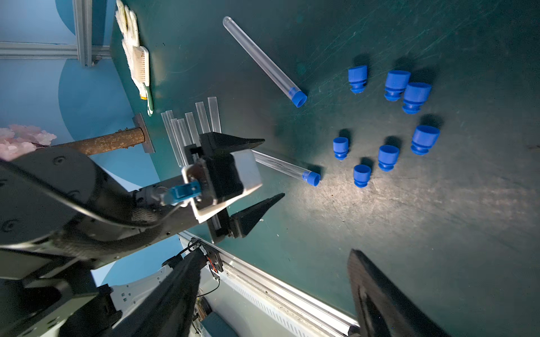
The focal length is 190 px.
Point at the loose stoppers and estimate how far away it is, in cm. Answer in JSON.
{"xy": [388, 157], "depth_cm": 16.7}
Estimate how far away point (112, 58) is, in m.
0.73
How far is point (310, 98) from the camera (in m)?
0.22
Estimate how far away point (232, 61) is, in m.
0.28
